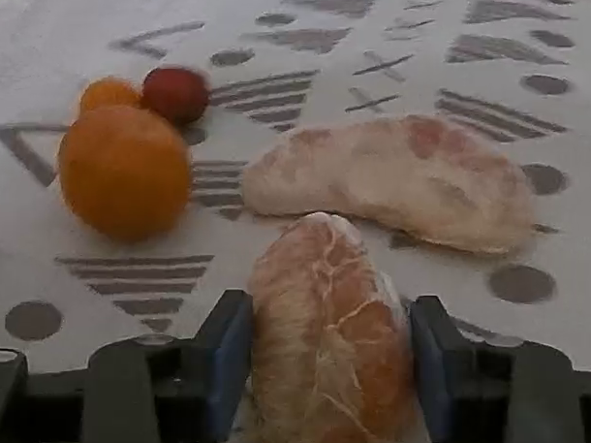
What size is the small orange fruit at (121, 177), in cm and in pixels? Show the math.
True span ≈ 3.9 cm
Edges: (96, 229), (153, 114)
Span in pixels = √((153 - 96)² + (229 - 114)²) = 128 px
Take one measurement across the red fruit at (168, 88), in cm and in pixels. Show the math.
True span ≈ 2.5 cm
Edges: (147, 76), (206, 110)
Span in pixels = √((206 - 147)² + (110 - 76)²) = 68 px
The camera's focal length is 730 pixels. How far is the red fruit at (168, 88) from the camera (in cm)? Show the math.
Depth = focal length · true span / span in pixels = 730 · 2.5 / 68 = 26.8 cm
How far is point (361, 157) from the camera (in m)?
0.22
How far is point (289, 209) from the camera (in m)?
0.22
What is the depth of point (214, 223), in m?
0.22
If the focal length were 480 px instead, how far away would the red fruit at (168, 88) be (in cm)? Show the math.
Depth = focal length · true span / span in pixels = 480 · 2.5 / 68 = 17.6 cm
